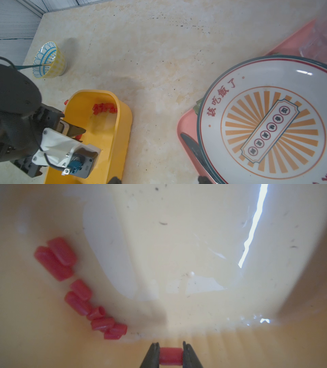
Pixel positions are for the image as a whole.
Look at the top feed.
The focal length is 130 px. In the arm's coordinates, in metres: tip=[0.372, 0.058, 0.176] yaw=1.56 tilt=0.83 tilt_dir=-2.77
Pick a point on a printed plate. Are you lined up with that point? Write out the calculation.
Printed plate: pixel (271, 133)
Spot straight below the gripper: (194, 159)
Error right in the picture ≈ 0.116 m
Error up in the picture ≈ 0.038 m
Picture right, in the arm's axes = (cos(yaw), sin(yaw)) = (cos(1.56), sin(1.56)) = (0.011, 1.000)
Picture up, in the arm's axes = (-sin(yaw), cos(yaw)) = (-1.000, 0.011)
Move = error right × picture right + error up × picture up = 0.116 × (0.011, 1.000) + 0.038 × (-1.000, 0.011) = (-0.037, 0.116) m
Goal = tip + move = (0.372, 0.058) + (-0.037, 0.116) = (0.335, 0.174) m
Distance to move = √((-0.037)² + 0.116²) = 0.122 m
Lined up (within 0.02 m)? 0.122 ≥ 0.02, so no
